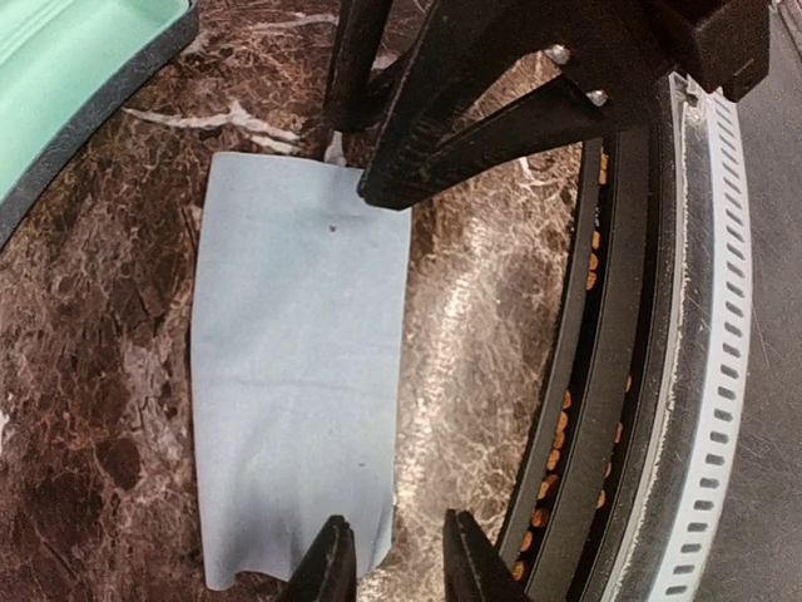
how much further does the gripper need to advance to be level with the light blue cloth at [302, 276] about 61 millimetres
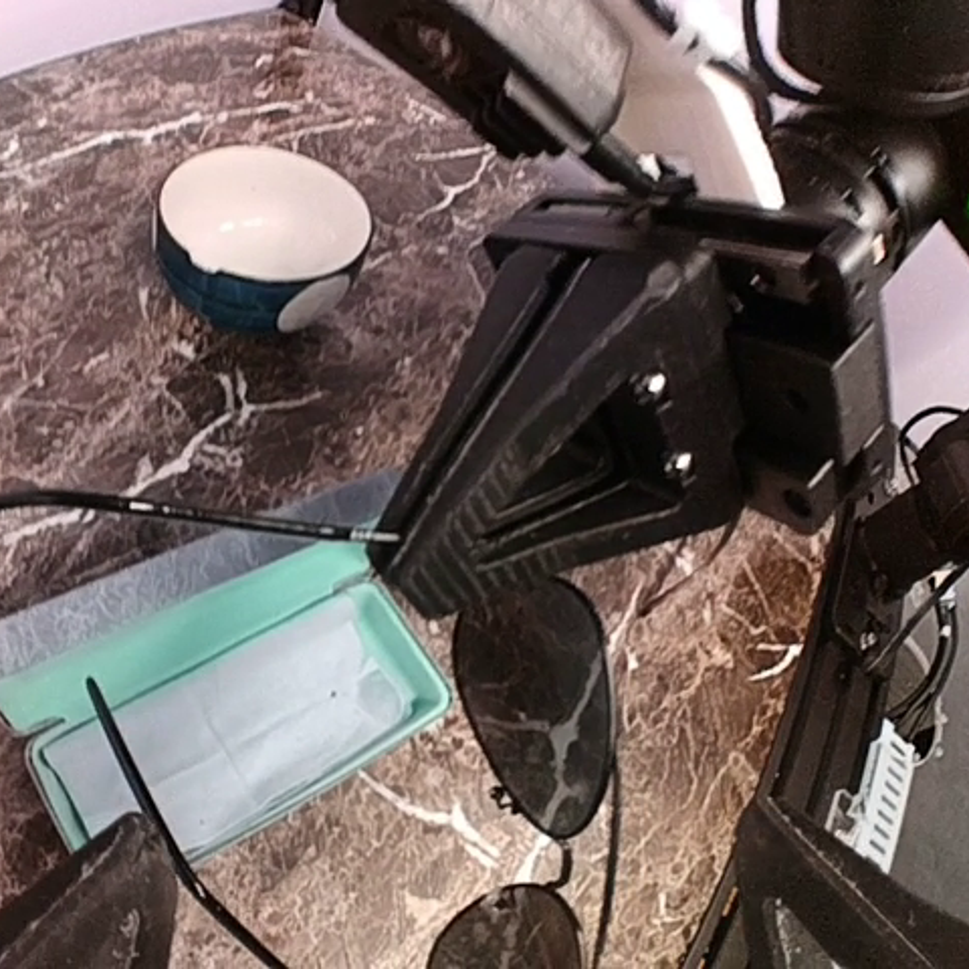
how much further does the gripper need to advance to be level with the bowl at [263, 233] about 283 millimetres
